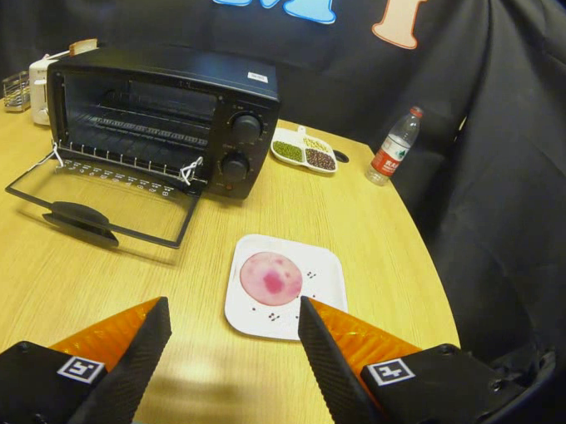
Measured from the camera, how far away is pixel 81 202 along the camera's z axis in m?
0.304

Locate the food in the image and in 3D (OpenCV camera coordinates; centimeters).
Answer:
(271, 278), at (-1.2, 9.3, 32.1)

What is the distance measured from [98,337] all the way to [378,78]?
88.9cm

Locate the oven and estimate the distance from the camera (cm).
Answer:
(169,118), 46.7 cm

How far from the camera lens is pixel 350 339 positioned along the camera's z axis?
0.103m

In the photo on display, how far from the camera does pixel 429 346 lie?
0.292 meters

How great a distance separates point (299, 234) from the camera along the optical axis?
408 mm

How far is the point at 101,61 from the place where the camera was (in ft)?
0.804

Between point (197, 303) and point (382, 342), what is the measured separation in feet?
0.720

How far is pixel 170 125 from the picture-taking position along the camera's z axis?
0.460 meters

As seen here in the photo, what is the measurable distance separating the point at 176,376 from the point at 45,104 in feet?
1.930

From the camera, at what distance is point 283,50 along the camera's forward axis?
1.996 feet

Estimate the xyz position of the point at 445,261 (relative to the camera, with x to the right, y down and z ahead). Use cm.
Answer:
(52.7, 18.9, 72.6)

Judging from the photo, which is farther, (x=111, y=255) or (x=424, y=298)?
(x=424, y=298)

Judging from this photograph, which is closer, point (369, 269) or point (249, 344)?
point (249, 344)

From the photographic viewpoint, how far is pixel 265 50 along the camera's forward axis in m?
0.604

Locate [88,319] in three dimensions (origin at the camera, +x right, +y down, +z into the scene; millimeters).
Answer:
(-188, 133, 196)

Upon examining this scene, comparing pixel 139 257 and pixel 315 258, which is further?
pixel 315 258

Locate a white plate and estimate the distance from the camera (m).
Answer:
[323,268], 0.361 m

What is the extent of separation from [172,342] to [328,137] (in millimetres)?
737
